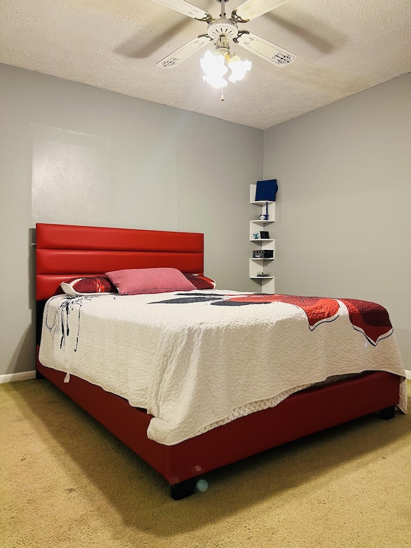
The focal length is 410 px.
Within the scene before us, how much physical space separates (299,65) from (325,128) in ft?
3.29

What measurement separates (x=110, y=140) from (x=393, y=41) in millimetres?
2398

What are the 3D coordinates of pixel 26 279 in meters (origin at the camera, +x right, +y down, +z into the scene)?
(-1.47, 0.05, 3.35)

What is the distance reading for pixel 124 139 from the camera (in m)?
3.82

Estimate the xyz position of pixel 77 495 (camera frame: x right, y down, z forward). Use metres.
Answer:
(-0.51, 0.89, 1.63)

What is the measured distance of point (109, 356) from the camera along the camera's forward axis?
2031mm

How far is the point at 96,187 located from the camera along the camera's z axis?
145 inches

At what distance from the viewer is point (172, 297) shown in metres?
2.74

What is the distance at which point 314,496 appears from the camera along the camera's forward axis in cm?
162

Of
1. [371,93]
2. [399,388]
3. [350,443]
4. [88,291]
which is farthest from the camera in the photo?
[371,93]

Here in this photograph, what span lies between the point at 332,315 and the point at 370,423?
750 mm

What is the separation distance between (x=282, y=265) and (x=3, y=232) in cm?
285

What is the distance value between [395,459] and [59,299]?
2.36 meters

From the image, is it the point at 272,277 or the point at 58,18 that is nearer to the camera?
the point at 58,18

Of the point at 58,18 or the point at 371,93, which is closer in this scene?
the point at 58,18

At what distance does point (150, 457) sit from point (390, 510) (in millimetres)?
933

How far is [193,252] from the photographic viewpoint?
417 cm

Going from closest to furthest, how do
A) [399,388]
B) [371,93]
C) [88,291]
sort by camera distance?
[399,388], [88,291], [371,93]

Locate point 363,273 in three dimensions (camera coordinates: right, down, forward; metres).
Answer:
(1.46, -0.01, 3.78)

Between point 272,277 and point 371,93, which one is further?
point 272,277

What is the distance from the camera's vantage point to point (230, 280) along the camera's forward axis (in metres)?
4.60

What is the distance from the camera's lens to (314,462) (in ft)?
6.23

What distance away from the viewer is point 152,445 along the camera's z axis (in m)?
1.62
